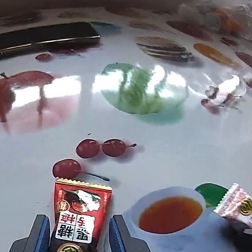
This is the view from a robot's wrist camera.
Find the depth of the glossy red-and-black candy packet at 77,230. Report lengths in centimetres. 10.3 centimetres
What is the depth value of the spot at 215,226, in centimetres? 14.1 centimetres
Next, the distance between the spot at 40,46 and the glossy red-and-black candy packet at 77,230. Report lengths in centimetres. 24.9 centimetres
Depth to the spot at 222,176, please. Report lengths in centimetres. 17.4 centimetres
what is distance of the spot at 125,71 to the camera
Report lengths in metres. 0.252 metres
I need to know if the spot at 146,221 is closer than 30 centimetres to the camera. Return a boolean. true
